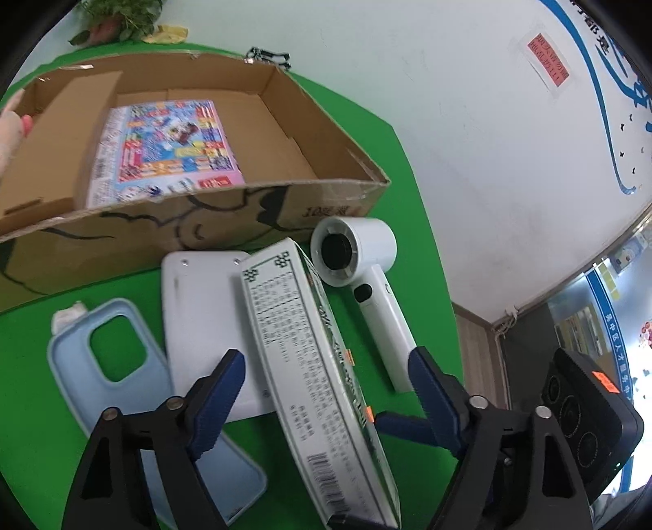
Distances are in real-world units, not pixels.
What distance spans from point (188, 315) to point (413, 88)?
946 millimetres

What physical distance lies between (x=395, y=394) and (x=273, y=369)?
0.441 feet

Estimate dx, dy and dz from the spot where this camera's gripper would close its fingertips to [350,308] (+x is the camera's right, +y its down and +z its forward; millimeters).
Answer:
(21, -11, 94)

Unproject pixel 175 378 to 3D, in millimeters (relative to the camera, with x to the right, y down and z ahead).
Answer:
(-85, 54, 114)

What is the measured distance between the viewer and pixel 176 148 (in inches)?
6.56

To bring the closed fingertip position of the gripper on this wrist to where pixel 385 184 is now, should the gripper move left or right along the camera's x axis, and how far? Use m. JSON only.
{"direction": "right", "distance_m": 0.053}

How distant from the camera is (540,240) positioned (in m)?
1.152

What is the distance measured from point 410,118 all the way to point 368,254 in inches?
33.30

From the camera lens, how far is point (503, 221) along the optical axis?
1090 mm

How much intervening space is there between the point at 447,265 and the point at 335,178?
1353 mm

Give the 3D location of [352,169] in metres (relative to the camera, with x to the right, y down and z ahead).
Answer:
(0.026, -0.119, 0.247)

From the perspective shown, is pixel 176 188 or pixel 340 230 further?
pixel 340 230

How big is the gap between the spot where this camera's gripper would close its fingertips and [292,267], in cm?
4.6

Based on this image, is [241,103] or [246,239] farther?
[241,103]

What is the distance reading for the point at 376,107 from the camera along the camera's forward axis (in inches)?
28.59

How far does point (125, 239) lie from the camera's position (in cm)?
11.3

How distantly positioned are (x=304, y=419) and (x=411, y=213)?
381 mm

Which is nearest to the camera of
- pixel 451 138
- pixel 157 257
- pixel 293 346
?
pixel 293 346

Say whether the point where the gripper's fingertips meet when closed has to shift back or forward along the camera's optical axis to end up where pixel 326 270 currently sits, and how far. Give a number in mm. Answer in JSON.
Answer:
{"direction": "forward", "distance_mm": 90}

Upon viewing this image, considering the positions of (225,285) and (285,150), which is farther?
(285,150)

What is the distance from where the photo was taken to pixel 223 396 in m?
0.086

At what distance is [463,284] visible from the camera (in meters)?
1.561

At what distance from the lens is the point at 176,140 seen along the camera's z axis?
6.69 inches

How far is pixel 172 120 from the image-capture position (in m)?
0.177

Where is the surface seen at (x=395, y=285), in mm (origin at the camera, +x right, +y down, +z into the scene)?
(77, 5, 278)

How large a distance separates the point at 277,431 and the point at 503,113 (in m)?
1.174

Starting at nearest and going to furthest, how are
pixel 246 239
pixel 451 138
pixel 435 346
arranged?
1. pixel 246 239
2. pixel 435 346
3. pixel 451 138
